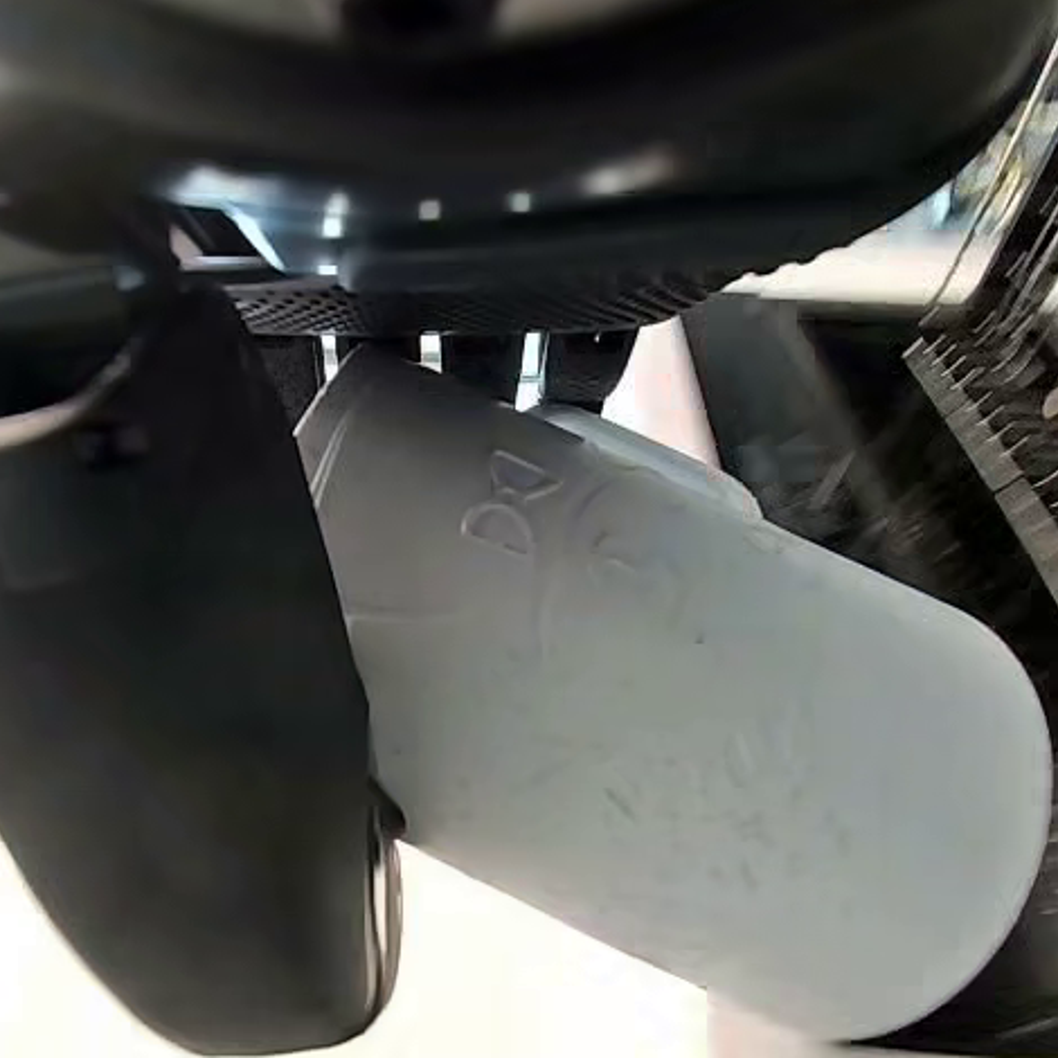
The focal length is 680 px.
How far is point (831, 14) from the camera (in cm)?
4.0
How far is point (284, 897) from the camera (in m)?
0.067
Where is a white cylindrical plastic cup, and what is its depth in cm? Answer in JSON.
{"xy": [676, 725], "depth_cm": 7.6}
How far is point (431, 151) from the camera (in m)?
0.044
